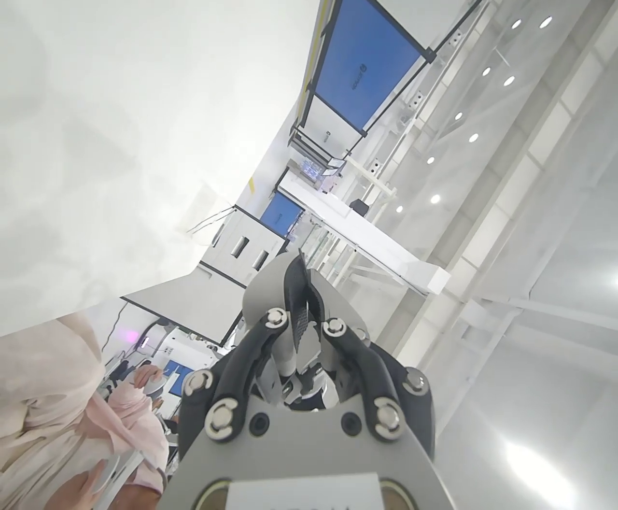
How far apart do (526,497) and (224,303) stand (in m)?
3.578

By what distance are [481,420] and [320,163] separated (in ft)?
14.044

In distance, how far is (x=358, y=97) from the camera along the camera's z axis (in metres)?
2.401

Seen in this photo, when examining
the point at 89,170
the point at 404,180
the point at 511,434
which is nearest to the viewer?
the point at 89,170

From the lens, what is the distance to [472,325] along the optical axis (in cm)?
338.3

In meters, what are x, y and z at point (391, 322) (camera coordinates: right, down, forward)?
(1.673, 1.045, 4.268)

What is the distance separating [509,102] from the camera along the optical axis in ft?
12.426

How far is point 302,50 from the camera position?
401 mm

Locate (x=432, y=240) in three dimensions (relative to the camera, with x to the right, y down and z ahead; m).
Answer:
(2.398, -0.540, 4.124)

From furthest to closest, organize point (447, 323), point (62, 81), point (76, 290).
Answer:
point (447, 323) → point (76, 290) → point (62, 81)

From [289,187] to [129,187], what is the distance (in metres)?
4.046

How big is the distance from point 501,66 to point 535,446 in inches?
253.95

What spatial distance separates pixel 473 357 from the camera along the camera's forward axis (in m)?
3.152

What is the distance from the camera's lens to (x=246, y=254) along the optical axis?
105.8cm

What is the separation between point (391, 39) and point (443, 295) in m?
3.414

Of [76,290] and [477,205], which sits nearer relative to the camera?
[76,290]

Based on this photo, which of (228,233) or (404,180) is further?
(404,180)

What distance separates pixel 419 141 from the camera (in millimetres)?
4934

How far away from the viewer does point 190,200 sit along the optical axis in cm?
35.5

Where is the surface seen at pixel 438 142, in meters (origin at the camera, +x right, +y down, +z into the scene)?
(2.987, -2.877, 4.894)

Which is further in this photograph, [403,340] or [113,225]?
[403,340]

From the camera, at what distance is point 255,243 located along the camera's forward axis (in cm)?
105.3

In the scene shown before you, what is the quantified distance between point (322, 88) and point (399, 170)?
3.230 meters
